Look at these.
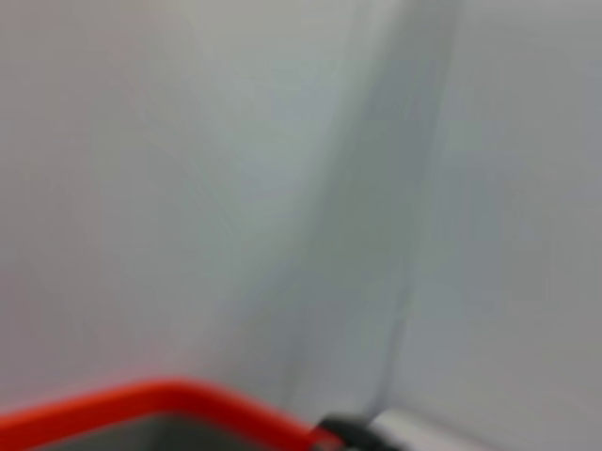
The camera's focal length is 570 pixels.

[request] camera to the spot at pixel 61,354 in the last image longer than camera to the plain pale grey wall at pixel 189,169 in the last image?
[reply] Nope
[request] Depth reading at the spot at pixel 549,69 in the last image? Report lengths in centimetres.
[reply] 83.0
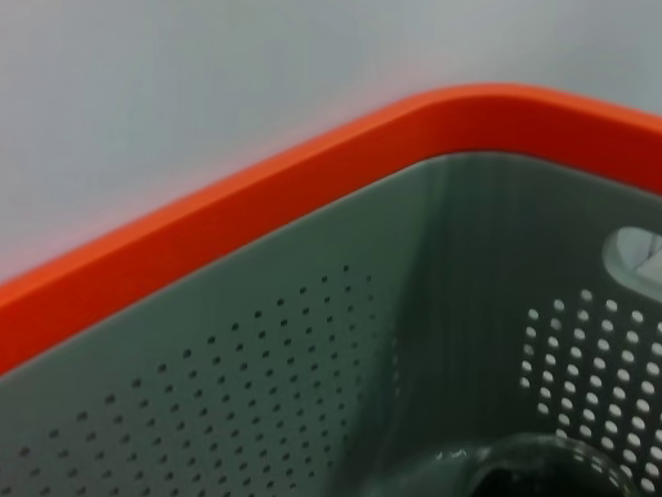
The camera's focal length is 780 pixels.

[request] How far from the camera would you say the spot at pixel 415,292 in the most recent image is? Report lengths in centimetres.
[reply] 33.3
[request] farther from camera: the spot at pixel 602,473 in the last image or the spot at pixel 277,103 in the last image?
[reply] spot at pixel 602,473 in the last image
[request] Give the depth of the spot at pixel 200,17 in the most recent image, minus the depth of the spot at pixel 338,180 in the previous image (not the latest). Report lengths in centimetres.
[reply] -38.8
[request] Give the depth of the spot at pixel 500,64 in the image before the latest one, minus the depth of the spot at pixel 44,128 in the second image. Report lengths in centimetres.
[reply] 64.8
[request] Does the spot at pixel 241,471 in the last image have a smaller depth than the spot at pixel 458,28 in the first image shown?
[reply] Yep
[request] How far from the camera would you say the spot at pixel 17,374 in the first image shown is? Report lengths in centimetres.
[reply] 33.7
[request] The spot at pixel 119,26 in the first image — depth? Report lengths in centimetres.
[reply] 34.6
